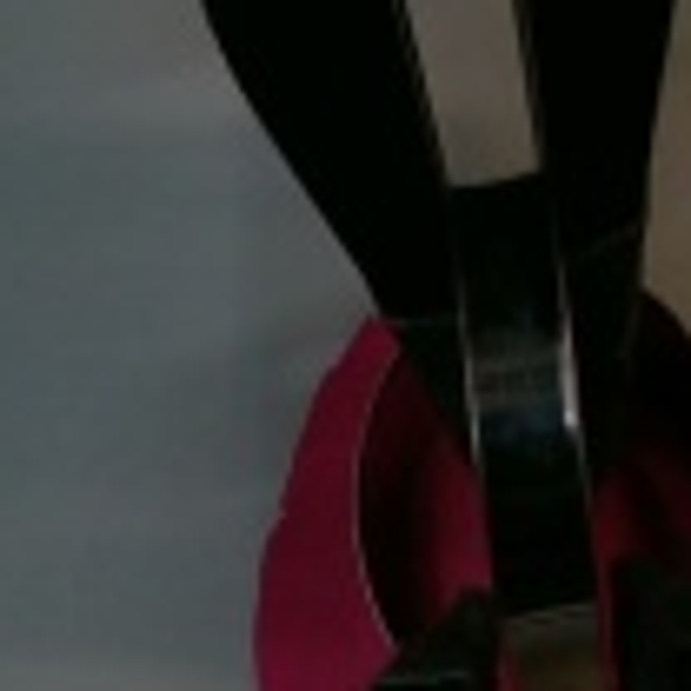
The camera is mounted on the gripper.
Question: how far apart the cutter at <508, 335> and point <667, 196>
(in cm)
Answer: 6.8 cm

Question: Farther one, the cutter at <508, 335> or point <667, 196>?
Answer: point <667, 196>

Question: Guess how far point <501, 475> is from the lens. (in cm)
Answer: 12.2 cm

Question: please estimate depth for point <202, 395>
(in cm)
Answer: 18.0 cm

